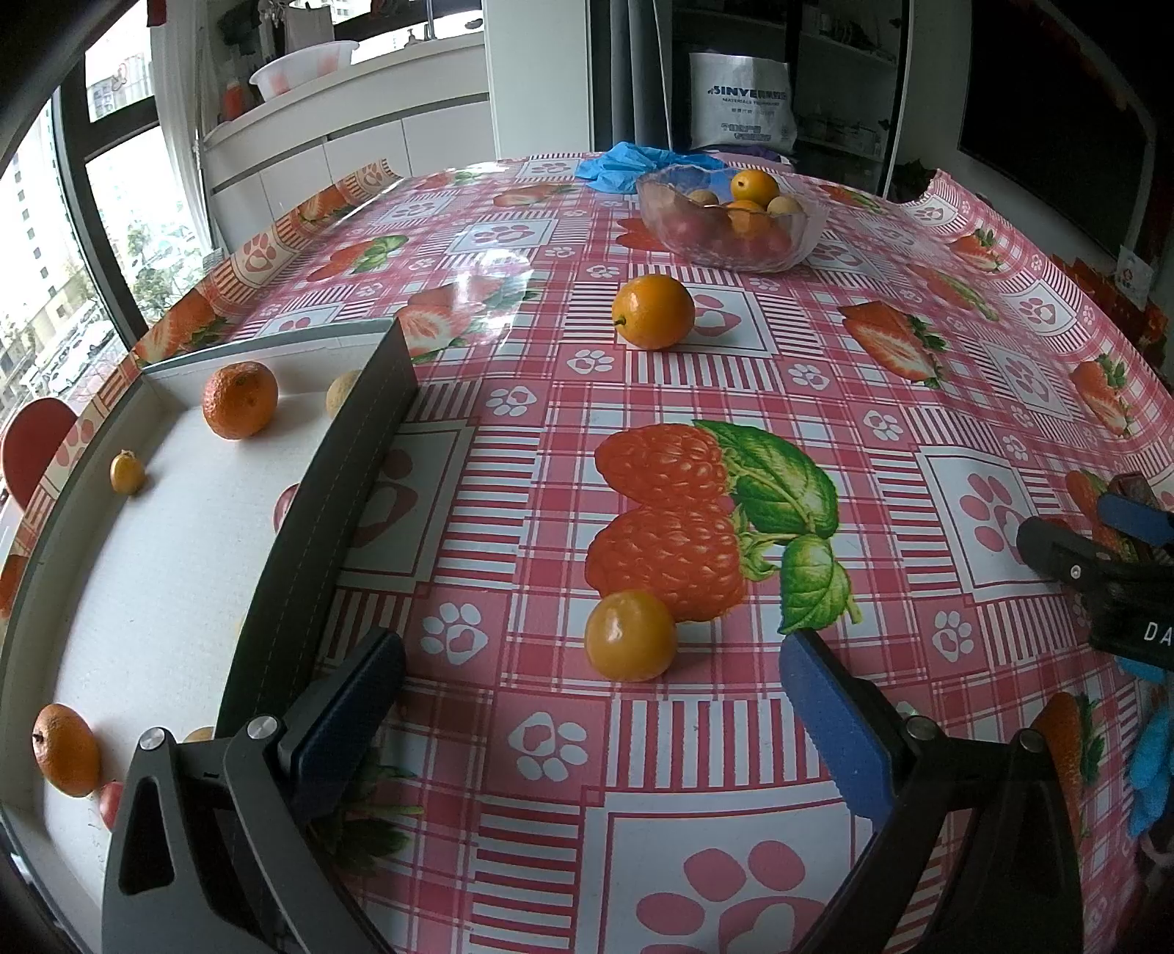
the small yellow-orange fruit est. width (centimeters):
2.2
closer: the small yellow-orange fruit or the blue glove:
small yellow-orange fruit
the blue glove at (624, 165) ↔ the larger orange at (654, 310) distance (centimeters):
30.2
